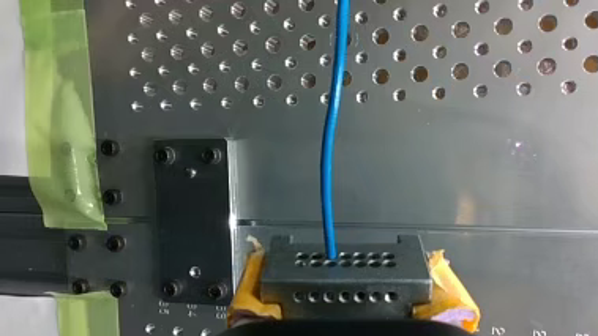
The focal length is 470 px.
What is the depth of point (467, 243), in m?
0.248
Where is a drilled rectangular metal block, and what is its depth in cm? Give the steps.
Position in the image: (368, 284)
Edge pixels: (262, 276), (428, 276)
Apparent size = 428 - 262 = 166 px
Physical size ~ 3.9 cm
Depth = focal length * physical size / apparent size = 470 * 3.9 / 166 = 11.0 cm
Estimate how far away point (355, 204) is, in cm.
26.1
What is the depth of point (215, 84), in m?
0.277
